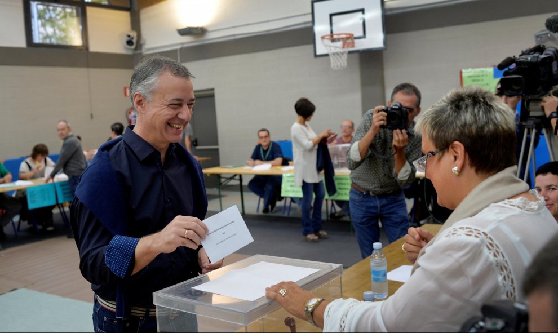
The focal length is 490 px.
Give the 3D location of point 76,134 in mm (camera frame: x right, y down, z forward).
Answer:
(-4335, -677, 10469)

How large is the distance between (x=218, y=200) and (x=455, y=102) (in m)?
7.57

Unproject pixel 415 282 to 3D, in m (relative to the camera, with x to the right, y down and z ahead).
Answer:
(0.29, 0.24, 1.03)

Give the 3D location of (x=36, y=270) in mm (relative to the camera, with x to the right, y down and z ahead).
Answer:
(-2565, 1099, 5172)

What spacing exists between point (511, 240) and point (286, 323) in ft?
1.81

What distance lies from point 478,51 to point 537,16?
91cm

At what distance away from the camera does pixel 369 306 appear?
112cm

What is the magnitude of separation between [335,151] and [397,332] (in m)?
5.49

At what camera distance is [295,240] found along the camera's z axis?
5.86m

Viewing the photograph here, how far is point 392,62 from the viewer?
8281mm

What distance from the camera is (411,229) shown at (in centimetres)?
158

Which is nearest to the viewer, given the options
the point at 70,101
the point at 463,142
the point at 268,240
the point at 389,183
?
the point at 463,142

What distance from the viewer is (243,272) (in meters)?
1.42

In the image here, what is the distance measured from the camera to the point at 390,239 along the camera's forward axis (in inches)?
132

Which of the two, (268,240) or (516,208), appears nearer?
(516,208)

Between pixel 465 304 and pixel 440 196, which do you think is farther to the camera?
pixel 440 196

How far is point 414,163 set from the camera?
1.47 m

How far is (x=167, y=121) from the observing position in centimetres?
152

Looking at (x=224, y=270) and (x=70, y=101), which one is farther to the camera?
(x=70, y=101)

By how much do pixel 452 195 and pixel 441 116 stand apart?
0.20 metres

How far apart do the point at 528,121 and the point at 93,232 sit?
8.66 ft

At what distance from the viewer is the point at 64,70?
10.3 metres

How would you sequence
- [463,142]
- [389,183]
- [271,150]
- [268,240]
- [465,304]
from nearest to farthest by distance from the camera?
[465,304]
[463,142]
[389,183]
[268,240]
[271,150]
